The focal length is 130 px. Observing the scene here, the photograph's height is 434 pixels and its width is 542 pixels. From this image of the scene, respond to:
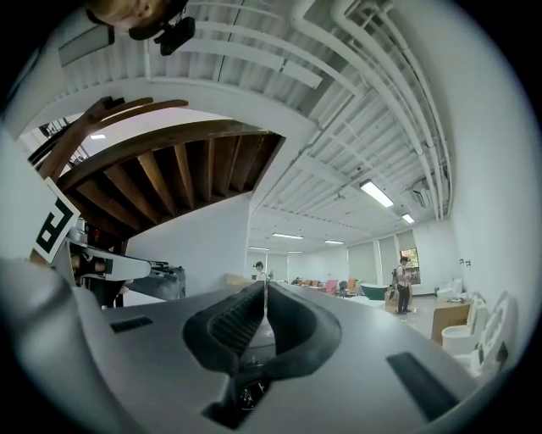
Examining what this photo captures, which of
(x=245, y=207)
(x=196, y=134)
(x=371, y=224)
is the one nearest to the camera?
(x=196, y=134)

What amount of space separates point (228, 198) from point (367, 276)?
5799mm

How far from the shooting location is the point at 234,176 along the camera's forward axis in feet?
5.71

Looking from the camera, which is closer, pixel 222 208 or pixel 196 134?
pixel 196 134

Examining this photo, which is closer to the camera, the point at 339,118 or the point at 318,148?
the point at 339,118

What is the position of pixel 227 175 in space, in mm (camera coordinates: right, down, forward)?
(-501, -546, 1488)

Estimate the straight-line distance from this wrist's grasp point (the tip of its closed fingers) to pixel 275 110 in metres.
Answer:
1.23

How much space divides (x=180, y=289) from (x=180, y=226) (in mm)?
884

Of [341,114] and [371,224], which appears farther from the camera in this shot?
[371,224]

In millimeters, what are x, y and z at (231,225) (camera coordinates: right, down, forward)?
(-581, 89, 1991)

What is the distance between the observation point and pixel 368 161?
1.51m

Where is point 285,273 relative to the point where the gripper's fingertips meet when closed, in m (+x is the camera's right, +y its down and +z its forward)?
(0.888, 2.642, 5.986)

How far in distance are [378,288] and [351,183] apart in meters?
4.62

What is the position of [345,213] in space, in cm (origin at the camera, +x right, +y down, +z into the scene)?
(210.0, -17.0, 314.6)

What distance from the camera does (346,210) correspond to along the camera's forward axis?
301.3cm

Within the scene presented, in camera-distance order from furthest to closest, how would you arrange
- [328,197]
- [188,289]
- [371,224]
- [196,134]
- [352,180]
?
[371,224]
[328,197]
[352,180]
[188,289]
[196,134]

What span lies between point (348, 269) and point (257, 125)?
599.2 centimetres

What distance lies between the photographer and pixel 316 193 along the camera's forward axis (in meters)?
2.43

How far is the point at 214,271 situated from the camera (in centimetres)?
168.4

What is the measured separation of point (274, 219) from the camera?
3722 mm

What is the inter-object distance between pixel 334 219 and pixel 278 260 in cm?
358.8

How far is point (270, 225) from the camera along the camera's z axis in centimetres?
423.8

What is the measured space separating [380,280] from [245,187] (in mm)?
5858

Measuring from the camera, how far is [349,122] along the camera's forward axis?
1058mm

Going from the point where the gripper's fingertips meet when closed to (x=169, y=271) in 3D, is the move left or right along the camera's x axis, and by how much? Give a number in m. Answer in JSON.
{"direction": "left", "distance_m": 0.620}

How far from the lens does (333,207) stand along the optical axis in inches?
114.41

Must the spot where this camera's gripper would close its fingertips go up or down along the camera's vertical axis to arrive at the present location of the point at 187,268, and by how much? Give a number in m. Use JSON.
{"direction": "down", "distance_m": 0.619}
